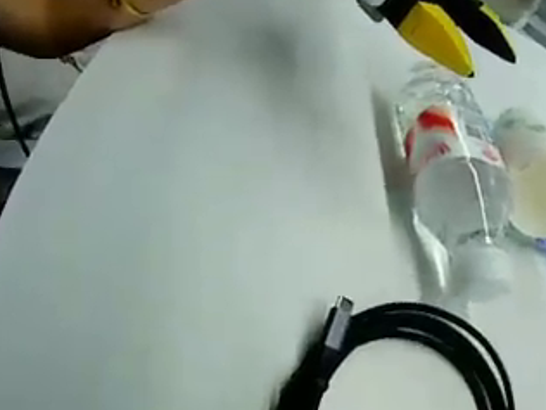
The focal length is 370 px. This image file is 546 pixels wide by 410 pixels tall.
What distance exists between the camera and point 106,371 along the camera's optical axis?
14.2 cm

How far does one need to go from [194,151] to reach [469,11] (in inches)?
9.00

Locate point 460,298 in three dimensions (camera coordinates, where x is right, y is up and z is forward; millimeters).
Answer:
(106, -49, 182)

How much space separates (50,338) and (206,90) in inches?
7.83

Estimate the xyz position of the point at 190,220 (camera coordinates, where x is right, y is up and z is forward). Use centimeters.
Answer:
(-4.4, -0.8, 19.7)

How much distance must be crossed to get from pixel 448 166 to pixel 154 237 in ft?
0.54

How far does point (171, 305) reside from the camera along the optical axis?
167 millimetres

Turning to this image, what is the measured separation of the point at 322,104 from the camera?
27.8 cm

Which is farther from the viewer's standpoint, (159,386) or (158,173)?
(158,173)

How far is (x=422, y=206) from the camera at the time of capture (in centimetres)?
20.8

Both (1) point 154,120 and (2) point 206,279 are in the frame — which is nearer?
(2) point 206,279

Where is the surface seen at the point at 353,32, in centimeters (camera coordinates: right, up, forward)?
(8.8, 19.9, 37.8)

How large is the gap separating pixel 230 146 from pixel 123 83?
0.11 meters

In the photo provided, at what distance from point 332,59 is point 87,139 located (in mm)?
224

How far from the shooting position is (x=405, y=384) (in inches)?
6.32

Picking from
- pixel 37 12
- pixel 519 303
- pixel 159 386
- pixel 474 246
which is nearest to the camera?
pixel 159 386

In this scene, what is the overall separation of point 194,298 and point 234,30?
271 mm

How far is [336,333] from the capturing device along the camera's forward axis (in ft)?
0.51

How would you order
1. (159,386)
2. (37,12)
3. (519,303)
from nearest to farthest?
1. (159,386)
2. (519,303)
3. (37,12)

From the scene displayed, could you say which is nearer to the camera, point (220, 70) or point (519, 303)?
point (519, 303)

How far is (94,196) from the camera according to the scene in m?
0.20

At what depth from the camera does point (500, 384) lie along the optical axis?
0.526 feet

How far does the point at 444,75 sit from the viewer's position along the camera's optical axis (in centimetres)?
23.8
